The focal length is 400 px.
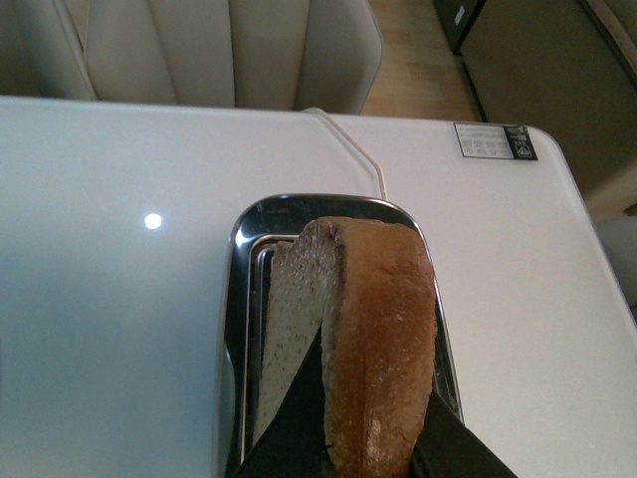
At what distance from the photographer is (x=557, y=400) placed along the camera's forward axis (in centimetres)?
47.1

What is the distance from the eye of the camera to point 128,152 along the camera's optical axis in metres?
0.55

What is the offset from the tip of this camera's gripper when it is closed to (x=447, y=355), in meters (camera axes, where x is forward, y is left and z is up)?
(0.170, -0.080, -0.054)

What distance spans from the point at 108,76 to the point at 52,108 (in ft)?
0.31

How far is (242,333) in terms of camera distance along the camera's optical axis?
25.4 cm

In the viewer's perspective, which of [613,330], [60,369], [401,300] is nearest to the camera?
[401,300]

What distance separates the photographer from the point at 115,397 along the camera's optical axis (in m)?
0.40

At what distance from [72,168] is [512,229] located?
0.62 metres

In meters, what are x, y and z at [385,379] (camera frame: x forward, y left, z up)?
(0.063, -0.011, -0.022)

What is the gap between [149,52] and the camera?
2.156 ft

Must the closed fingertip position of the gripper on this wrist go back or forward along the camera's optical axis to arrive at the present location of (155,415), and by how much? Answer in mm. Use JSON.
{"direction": "forward", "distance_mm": 298}

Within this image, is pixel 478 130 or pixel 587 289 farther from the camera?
pixel 478 130

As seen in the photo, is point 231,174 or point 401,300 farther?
point 231,174

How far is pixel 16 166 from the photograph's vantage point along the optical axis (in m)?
0.51

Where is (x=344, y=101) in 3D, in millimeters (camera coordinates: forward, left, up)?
(785, -52, 283)

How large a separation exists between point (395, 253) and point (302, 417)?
0.03 m

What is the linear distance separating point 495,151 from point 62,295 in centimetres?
65.0

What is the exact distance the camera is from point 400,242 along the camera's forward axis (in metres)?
0.07

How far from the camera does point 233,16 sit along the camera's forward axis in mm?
702

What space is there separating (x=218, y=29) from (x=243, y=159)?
0.31 meters

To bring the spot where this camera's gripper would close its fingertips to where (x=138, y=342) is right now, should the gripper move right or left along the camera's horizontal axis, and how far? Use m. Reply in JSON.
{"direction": "left", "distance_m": 0.203}

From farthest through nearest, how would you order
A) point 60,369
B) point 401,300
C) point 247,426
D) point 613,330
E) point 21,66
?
point 21,66 → point 613,330 → point 60,369 → point 247,426 → point 401,300

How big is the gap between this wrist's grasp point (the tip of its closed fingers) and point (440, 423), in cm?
3.8

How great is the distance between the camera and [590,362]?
19.75 inches

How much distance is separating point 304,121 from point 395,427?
60.0cm

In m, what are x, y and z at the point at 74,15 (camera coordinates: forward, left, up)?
(0.588, 0.366, 0.342)
